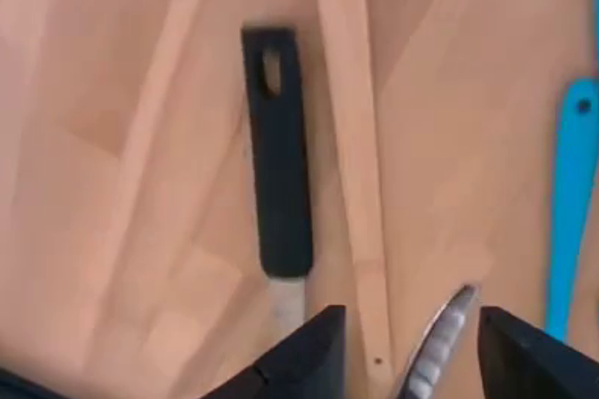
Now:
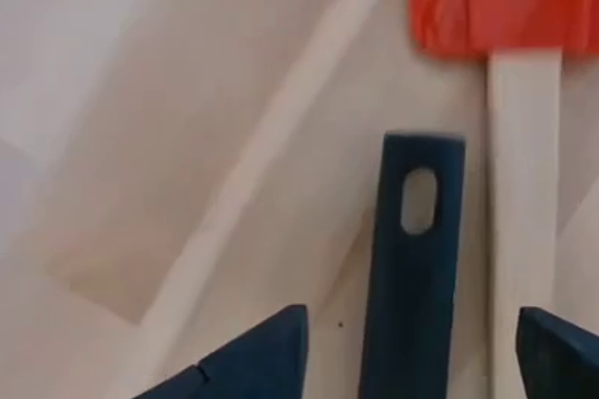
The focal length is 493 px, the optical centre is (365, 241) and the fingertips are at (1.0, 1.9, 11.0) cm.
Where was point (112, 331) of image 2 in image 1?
[104, 161]
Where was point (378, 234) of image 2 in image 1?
[249, 98]
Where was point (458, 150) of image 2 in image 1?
[291, 36]
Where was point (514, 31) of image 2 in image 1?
out of view
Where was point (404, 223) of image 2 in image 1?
[268, 84]
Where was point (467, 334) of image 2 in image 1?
[323, 158]
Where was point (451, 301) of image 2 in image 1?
[303, 138]
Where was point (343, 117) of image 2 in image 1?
[224, 5]
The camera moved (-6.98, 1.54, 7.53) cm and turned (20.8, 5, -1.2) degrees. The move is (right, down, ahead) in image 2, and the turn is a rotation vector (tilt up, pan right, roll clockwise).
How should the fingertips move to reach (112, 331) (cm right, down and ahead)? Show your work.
In image 1: (104, 161)
Lens distortion: small
Without the rotation = (104, 161) rotated by (-20.8, -5, 1.2) degrees = (44, 336)
Parallax in x = 44 - 112 = -68 px
Pixels from centre = 44 - 365 = -321 px
Depth = (focal length * move right - pixels from centre * move ahead) / parallax = (493 * (-6.98) - (-321) * 7.53) / (-68) = (-3441.14 - (-2417.13)) / (-68) = -1024.01 / (-68) = 15.1 cm
Right of the camera = (x - centre x) * depth / focal length = (112 - 365) * 15.1 / 493 = -7.7 cm
Down from the camera = (y - centre y) * depth / focal length = (331 - 241) * 15.1 / 493 = 2.8 cm
Offset = (right, down, depth) - fingertips = (-7.7, 2.8, 15.1) - (1.0, 1.9, 11.0) = (-8.7, 0.9, 4.1) cm
Between the fingers? no
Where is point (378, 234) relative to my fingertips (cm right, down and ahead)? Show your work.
In image 1: (249, 98)
Lens distortion: small
Without the rotation = (249, 98) rotated by (-20.8, -5, 1.2) degrees = (209, 277)
Parallax in x = 209 - 378 = -169 px
Pixels from centre = 209 - 365 = -156 px
Depth = (focal length * move right - pixels from centre * move ahead) / parallax = (493 * (-6.98) - (-156) * 7.53) / (-169) = (-3441.14 - (-1174.68)) / (-169) = -2266.46 / (-169) = 13.4 cm
Right of the camera = (x - centre x) * depth / focal length = (378 - 365) * 13.4 / 493 = 0.4 cm
Down from the camera = (y - centre y) * depth / focal length = (234 - 241) * 13.4 / 493 = -0.2 cm
Offset = (right, down, depth) - fingertips = (0.4, -0.2, 13.4) - (1.0, 1.9, 11.0) = (-0.6, -2.1, 2.4) cm
Between the fingers? no
